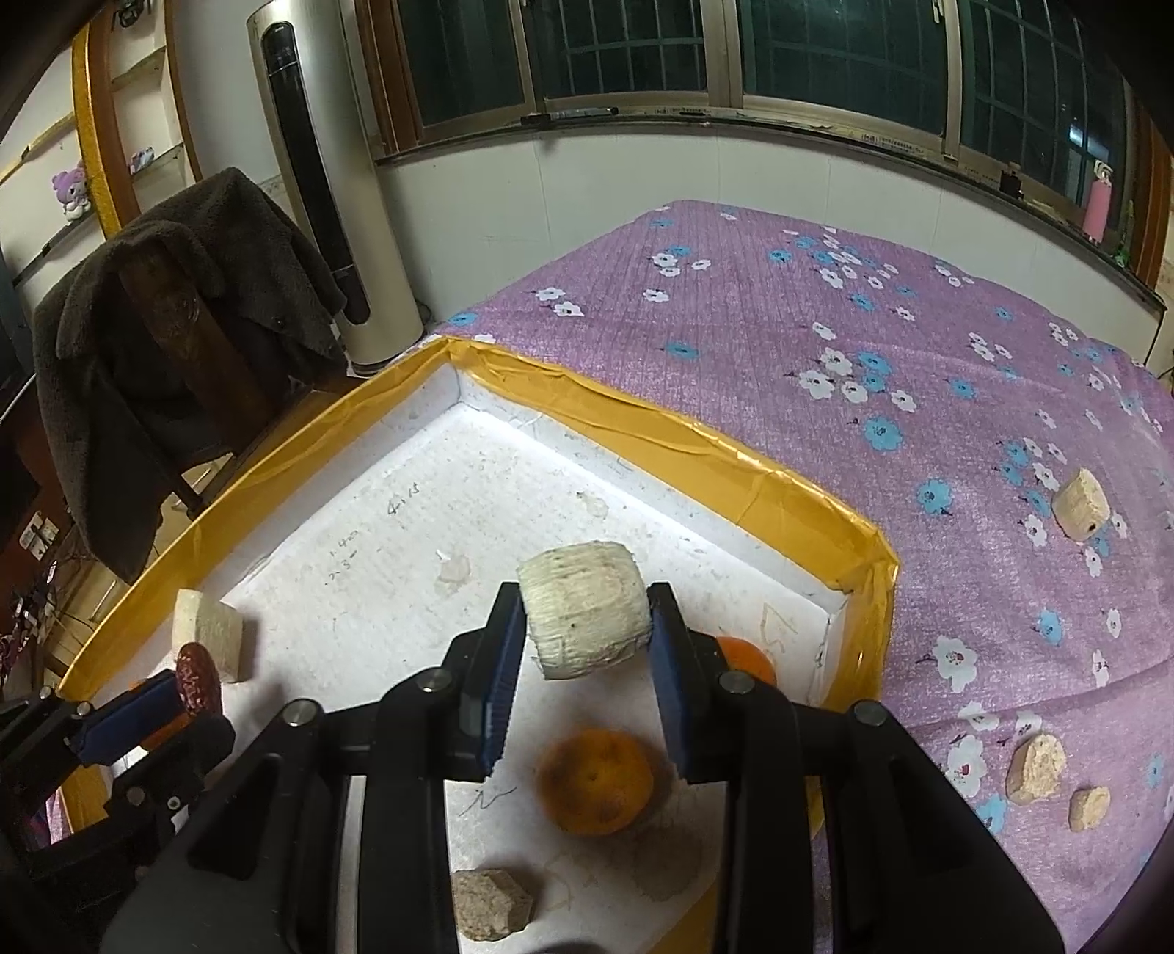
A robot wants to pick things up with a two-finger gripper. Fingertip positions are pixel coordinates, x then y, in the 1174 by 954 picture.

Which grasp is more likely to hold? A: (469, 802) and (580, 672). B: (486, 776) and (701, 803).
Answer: B

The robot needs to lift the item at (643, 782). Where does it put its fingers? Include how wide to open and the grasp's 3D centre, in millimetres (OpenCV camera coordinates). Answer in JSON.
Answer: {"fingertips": [[541, 854], [646, 710]], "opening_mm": 55, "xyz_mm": [4, 85, 108]}

